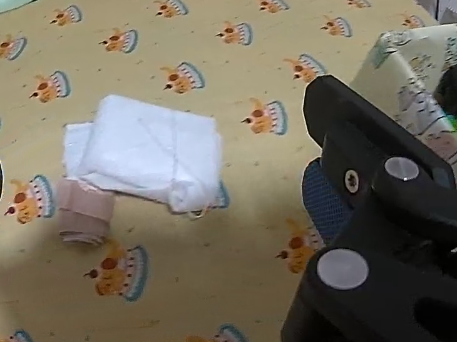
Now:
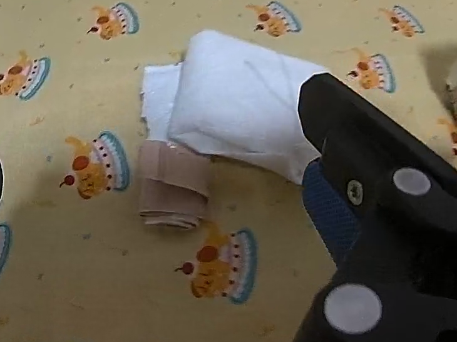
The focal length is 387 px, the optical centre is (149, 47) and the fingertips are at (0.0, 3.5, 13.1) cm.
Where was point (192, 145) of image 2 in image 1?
[95, 183]
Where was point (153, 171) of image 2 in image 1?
[65, 202]
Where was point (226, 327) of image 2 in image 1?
[121, 318]
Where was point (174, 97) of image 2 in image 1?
[84, 147]
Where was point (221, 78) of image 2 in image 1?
[118, 132]
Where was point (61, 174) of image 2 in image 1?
[5, 206]
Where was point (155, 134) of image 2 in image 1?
[71, 175]
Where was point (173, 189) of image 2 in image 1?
[80, 216]
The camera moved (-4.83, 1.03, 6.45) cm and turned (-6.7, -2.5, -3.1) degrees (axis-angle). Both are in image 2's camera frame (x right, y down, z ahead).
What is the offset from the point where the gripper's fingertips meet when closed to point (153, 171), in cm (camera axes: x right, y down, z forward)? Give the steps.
In image 1: (65, 202)
Lens distortion: too large to triangulate
Depth by eye ≈ 17.3 cm
Right of the camera ≈ 0.2 cm
Down from the camera ≈ 5.7 cm
From the fingertips = (right, down, depth) − fingertips = (0.2, 5.7, 17.3) − (0.0, 3.5, 13.1) = (0.2, 2.2, 4.2) cm
Is that point where the fingertips would close? no
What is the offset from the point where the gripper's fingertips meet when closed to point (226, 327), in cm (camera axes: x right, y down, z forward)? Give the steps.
In image 1: (121, 318)
Lens distortion: too large to triangulate
Depth by eye ≈ 13.1 cm
Right of the camera ≈ 3.3 cm
Down from the camera ≈ 12.0 cm
From the fingertips = (right, down, depth) − fingertips = (3.3, 12.0, 13.1) − (0.0, 3.5, 13.1) = (3.3, 8.5, 0.0) cm
Is that point where the fingertips would close? no
